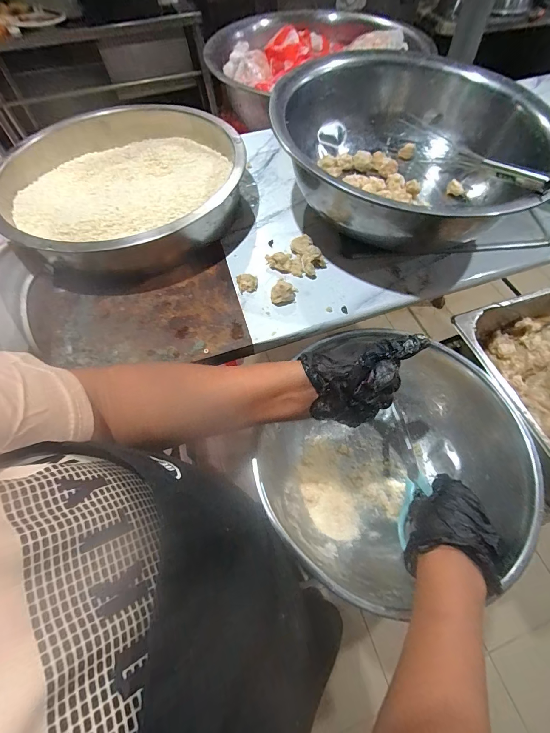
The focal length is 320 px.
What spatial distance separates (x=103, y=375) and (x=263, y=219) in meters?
0.371

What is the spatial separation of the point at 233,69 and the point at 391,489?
1.073m

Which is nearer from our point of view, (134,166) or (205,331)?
(205,331)

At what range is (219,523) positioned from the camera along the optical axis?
298 mm

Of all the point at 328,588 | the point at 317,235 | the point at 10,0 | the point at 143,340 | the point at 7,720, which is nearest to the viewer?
the point at 7,720

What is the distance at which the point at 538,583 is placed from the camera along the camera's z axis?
99.2cm

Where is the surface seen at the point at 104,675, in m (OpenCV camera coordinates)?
(-0.070, 0.127, 0.145)

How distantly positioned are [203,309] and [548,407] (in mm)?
500

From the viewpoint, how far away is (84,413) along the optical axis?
0.263 metres

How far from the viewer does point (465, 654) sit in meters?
0.243

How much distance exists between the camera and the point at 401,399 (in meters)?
0.497

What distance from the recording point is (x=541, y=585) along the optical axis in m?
0.987

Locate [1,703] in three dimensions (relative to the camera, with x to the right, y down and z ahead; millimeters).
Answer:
(-95, 117, 126)

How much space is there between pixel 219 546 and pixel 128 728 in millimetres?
145

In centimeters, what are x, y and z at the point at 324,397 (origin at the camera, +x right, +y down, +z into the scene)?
(4.8, 2.7, 30.4)

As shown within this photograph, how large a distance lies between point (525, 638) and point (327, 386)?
116.6 centimetres

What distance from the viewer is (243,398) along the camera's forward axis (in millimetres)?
311

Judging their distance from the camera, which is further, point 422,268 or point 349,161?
point 349,161

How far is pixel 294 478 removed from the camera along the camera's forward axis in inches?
17.86

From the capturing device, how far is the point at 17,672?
132 millimetres

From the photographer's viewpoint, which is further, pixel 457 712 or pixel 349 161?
pixel 349 161

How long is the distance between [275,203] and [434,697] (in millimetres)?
609

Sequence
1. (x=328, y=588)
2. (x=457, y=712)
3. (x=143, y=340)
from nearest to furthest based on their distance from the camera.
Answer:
1. (x=457, y=712)
2. (x=328, y=588)
3. (x=143, y=340)
